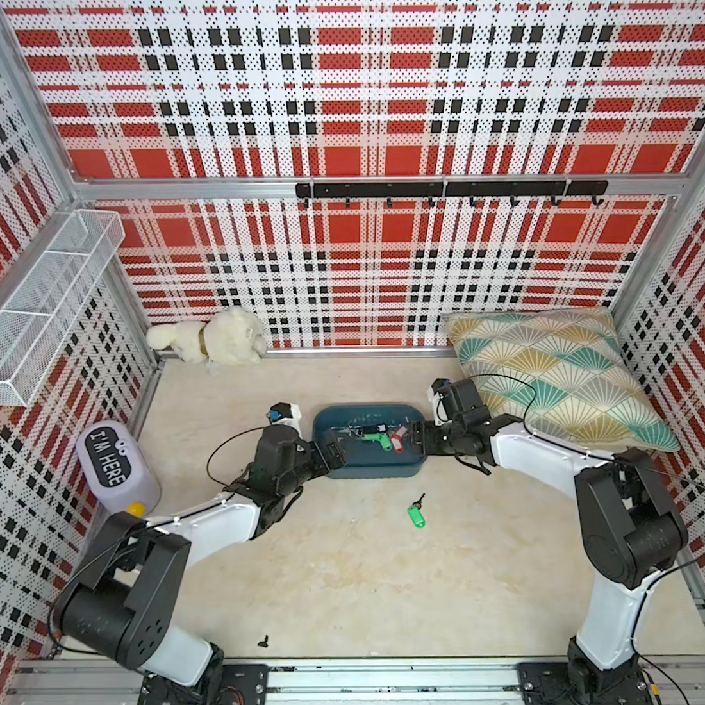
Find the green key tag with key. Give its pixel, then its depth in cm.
(414, 510), 95.4 cm
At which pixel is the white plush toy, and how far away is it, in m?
(232, 336), 1.141 m
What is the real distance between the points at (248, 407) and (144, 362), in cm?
34.0
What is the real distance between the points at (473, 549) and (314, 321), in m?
0.68
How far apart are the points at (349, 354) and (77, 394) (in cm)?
66.4
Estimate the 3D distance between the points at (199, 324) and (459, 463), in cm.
73.7
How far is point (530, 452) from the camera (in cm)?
62.9
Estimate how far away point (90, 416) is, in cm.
99.8
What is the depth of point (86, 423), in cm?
98.2
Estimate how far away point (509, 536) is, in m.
0.93
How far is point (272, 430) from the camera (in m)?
0.73
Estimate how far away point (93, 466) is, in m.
0.90
